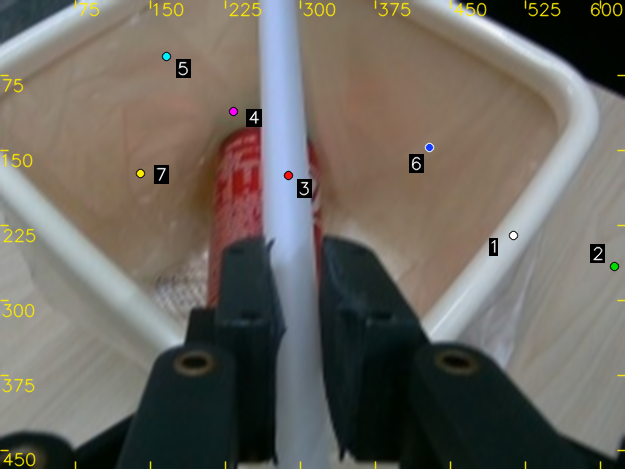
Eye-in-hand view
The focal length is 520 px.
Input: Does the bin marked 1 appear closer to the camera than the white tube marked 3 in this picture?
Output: no
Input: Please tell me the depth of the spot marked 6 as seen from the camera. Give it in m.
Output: ~0.237 m
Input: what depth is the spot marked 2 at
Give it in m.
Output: ~0.323 m
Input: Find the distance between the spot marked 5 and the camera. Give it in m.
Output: ~0.211 m
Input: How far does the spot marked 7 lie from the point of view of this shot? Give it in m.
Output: ~0.240 m
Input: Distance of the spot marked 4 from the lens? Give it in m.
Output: ~0.262 m
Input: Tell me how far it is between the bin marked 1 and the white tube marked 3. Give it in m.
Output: ~0.066 m
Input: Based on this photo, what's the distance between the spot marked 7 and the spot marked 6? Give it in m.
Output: ~0.133 m
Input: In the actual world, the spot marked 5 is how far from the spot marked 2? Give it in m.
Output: ~0.277 m
